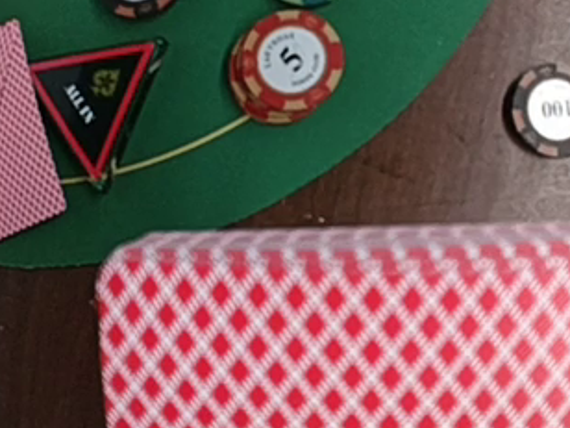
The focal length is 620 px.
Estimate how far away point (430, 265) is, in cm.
5.9
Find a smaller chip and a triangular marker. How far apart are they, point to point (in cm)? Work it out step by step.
Smaller chip: pixel (552, 104), depth ~ 25.6 cm
Triangular marker: pixel (91, 91), depth ~ 23.8 cm
Difference across the image ~ 19.1 cm
Depth difference = 25.6 - 23.8 = 1.8 cm
Straight-line distance = sqrt(difference across the image**2 + depth difference**2) = sqrt(19.1**2 + 1.8**2) = 19.2 cm
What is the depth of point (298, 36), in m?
0.239
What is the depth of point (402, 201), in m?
0.254
